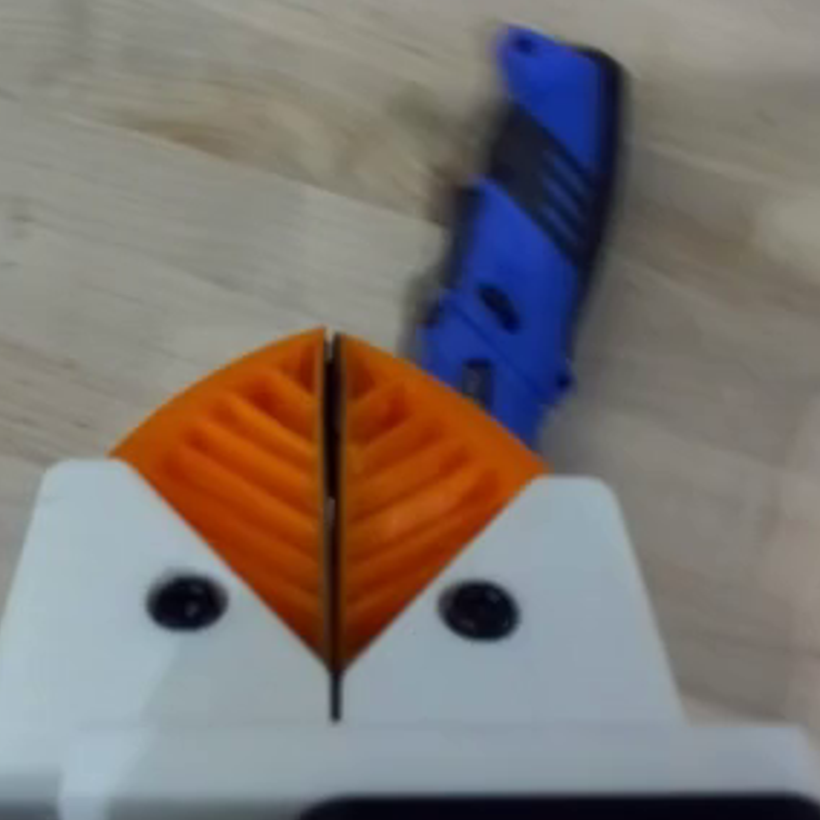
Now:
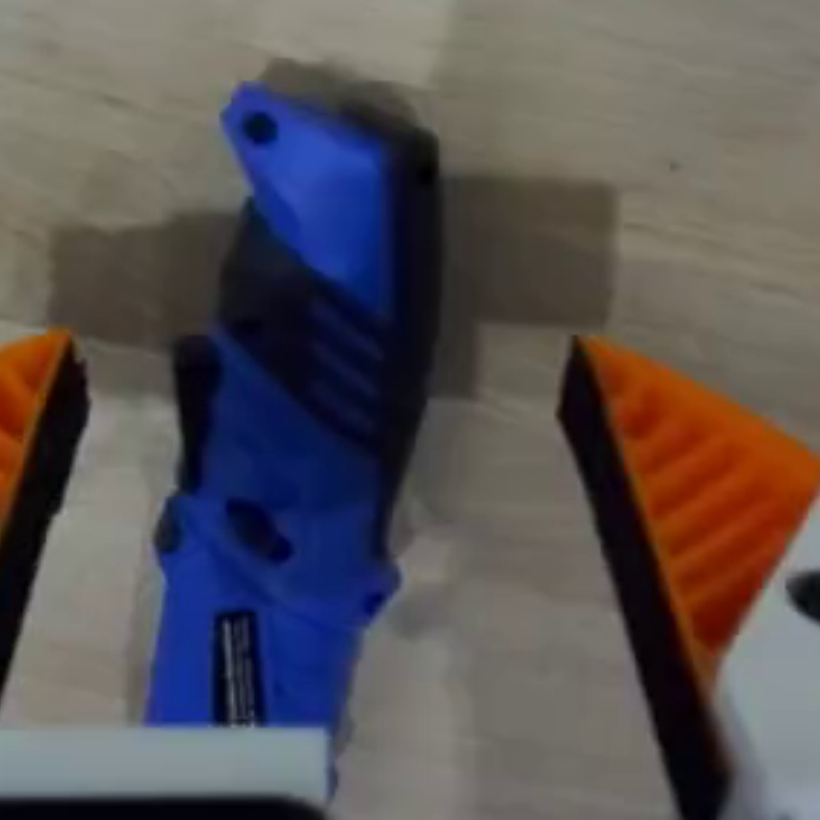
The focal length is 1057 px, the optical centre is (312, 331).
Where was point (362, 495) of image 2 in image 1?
[559, 292]
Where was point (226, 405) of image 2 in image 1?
[485, 222]
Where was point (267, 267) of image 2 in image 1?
[522, 131]
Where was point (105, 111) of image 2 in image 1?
[413, 58]
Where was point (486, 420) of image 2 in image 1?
[635, 287]
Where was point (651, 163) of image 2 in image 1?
[754, 119]
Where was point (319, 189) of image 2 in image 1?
[558, 86]
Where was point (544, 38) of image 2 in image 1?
[691, 36]
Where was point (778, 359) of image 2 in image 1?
out of view
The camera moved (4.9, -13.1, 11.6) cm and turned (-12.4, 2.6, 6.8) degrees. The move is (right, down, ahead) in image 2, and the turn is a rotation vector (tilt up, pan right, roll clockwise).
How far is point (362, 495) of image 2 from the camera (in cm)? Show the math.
Match in image 1: (559, 292)
Lens distortion: small
Without the rotation = (559, 292) rotated by (12.4, -2.6, -6.8) degrees = (496, 32)
Parallax in y = 32 - 495 = -463 px
Pixels from centre = 32 - 331 = -299 px
Depth = (focal length * move down - pixels from centre * move ahead) / parallax = (1057 * (-13.1) - (-299) * 11.6) / (-463) = (-13846.7 - (-3468.4)) / (-463) = -10378.3 / (-463) = 22.4 cm
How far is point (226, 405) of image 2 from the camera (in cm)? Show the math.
Match in image 1: (485, 222)
Lens distortion: small
Without the rotation = (485, 222) rotated by (12.4, -2.6, -6.8) degrees = (415, -35)
Parallax in y = -35 - 405 = -440 px
Pixels from centre = -35 - 331 = -366 px
Depth = (focal length * move down - pixels from centre * move ahead) / parallax = (1057 * (-13.1) - (-366) * 11.6) / (-440) = (-13846.7 - (-4245.6)) / (-440) = -9601.1 / (-440) = 21.8 cm
